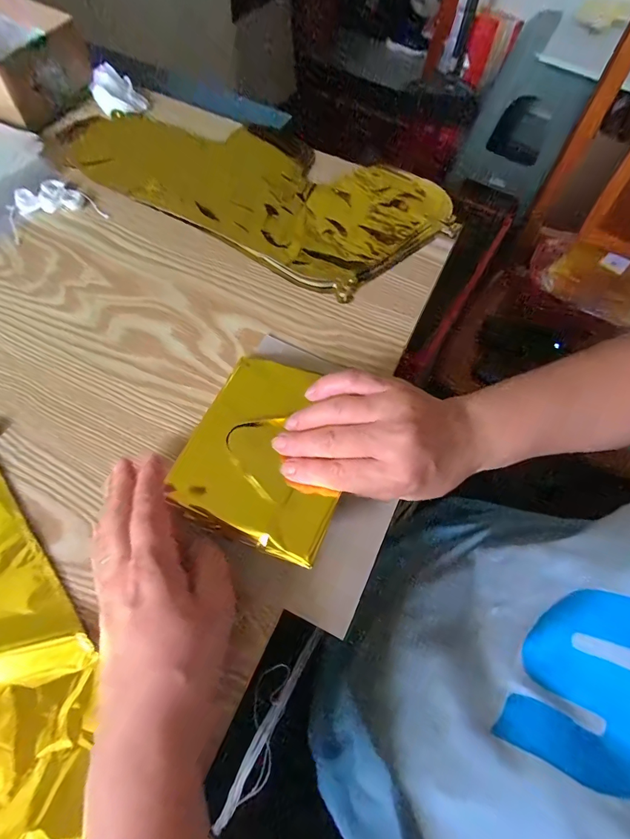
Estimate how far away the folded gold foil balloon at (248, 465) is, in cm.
29.5
